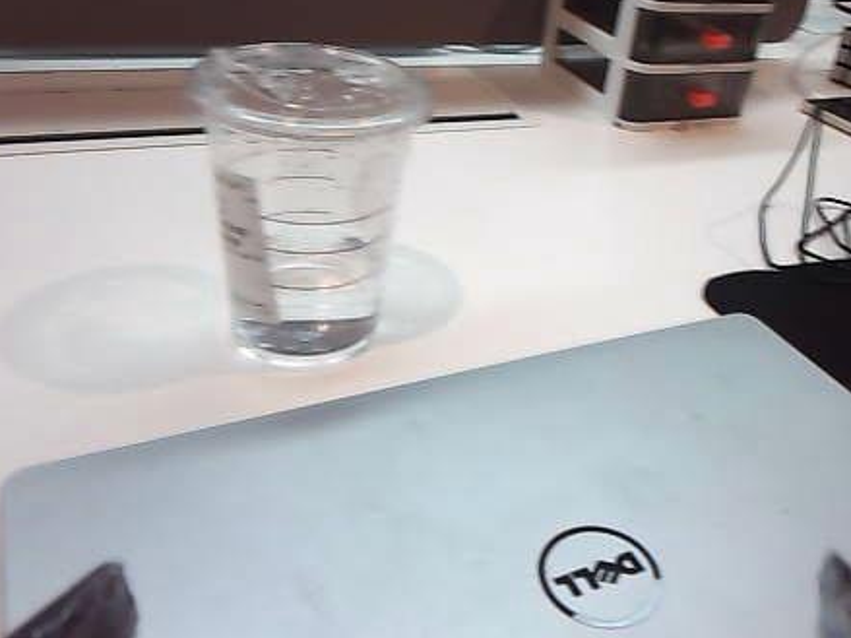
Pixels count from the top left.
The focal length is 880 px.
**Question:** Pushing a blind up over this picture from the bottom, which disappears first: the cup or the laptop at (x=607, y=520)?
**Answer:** The laptop

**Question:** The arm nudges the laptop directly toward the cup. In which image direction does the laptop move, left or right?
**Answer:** Left

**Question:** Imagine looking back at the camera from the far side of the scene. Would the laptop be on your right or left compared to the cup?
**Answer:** Left

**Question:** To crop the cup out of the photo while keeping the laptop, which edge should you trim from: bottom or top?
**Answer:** Top

